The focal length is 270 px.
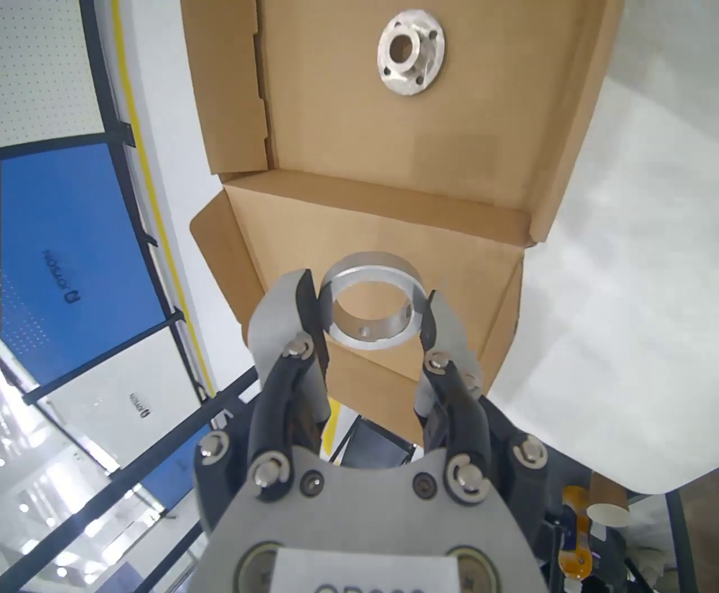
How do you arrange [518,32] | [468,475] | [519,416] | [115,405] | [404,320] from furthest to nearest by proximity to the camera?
[115,405], [519,416], [518,32], [404,320], [468,475]

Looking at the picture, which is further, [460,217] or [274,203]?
[274,203]

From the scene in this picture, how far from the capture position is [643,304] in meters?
0.197

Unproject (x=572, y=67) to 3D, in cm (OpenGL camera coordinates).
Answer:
(14.0, 14.8, -15.5)

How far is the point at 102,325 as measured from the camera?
1.480 meters

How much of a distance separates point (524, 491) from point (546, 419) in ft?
1.013

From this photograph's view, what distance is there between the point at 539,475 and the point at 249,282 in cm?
34.3

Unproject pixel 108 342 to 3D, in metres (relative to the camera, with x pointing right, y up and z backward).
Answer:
(-1.495, -0.269, -1.559)

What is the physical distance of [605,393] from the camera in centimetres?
24.8

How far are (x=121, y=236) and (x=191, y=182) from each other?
21.54 inches

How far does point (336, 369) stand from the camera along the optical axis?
334 mm

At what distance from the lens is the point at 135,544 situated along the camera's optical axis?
2801 millimetres

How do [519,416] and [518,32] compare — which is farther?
[519,416]

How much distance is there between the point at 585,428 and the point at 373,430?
1.501m

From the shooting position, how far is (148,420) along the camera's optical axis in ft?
7.631

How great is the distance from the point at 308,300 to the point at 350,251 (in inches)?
5.18

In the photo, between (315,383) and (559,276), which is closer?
(315,383)

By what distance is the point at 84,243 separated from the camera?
121.8cm

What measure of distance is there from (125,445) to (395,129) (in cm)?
323.6

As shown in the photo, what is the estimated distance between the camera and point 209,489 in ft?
0.209

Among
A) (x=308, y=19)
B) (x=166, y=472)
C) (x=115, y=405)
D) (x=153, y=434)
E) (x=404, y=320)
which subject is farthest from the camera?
(x=166, y=472)

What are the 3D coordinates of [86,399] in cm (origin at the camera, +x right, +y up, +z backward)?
(-187.1, -70.7, -175.6)

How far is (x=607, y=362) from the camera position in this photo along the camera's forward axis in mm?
233
